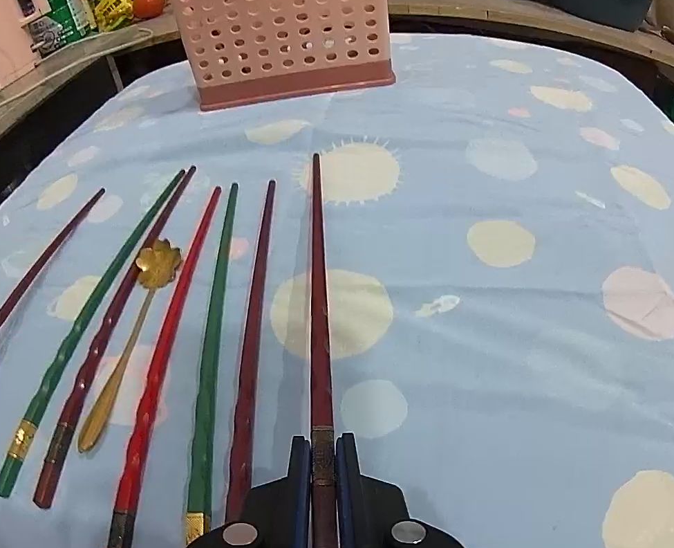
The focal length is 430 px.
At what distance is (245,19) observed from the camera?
316 mm

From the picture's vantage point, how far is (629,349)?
15.2 centimetres

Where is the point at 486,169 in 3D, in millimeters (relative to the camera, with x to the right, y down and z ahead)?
(91, -66, 249)

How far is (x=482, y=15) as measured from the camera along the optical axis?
1.732 ft

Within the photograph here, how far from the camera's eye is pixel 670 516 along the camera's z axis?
102 mm

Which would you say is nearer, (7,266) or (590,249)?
(590,249)

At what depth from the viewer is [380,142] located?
280 mm

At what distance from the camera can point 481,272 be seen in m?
0.192

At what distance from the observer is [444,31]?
0.567 m

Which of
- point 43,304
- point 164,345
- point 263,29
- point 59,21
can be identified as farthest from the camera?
point 59,21

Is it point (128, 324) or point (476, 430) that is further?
point (128, 324)

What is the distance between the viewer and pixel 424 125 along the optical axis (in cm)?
29.4

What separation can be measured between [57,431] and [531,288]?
22.5cm

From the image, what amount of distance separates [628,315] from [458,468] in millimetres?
111

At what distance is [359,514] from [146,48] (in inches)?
30.49

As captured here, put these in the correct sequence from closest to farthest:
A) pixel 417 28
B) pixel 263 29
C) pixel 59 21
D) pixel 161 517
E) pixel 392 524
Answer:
pixel 392 524 < pixel 161 517 < pixel 263 29 < pixel 417 28 < pixel 59 21

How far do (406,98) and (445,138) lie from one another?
0.078 meters

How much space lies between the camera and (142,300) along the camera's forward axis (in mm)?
205

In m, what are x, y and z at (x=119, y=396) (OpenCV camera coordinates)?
(-0.096, 0.051, 0.166)

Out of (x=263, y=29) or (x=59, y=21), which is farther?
(x=59, y=21)

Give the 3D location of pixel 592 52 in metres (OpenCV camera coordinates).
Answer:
(0.414, -0.384, 0.546)

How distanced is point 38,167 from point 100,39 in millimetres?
344

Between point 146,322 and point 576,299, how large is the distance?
204 millimetres
